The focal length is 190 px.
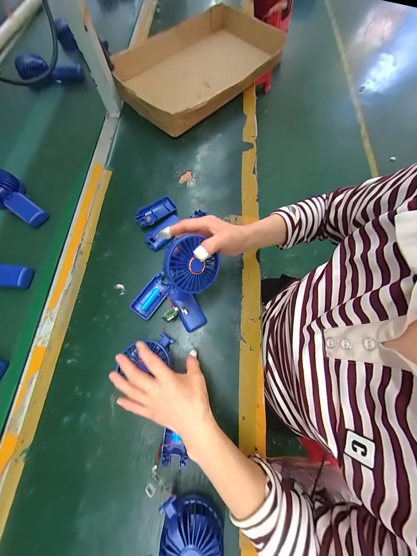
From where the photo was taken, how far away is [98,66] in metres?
0.480

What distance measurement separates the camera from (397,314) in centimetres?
18.7

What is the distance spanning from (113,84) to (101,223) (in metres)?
0.428

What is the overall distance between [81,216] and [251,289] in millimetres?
422

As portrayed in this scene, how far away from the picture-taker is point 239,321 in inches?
14.95

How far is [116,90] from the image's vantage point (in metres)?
0.557

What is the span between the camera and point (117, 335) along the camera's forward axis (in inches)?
14.59

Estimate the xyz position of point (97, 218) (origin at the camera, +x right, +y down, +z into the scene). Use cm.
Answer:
(-26.2, -14.0, 45.1)

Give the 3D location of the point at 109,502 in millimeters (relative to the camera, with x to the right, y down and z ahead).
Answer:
(-154, 351, 297)

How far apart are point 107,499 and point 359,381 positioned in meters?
0.409

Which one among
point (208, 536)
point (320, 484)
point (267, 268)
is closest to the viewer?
point (208, 536)

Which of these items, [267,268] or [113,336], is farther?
[267,268]

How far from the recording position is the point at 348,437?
0.200 meters

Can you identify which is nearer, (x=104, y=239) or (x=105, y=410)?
(x=105, y=410)

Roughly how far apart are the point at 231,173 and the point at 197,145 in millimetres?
131

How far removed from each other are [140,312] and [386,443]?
0.365 m

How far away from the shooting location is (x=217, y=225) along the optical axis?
0.290 metres

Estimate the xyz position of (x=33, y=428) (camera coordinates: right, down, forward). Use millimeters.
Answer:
(-294, 253, 320)

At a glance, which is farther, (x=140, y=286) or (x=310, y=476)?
(x=310, y=476)

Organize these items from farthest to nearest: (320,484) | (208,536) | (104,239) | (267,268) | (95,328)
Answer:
(267,268)
(320,484)
(104,239)
(95,328)
(208,536)

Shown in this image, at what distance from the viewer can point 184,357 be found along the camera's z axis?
37.0cm

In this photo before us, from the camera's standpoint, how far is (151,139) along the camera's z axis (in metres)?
0.572

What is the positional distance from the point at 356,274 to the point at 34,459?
0.554m
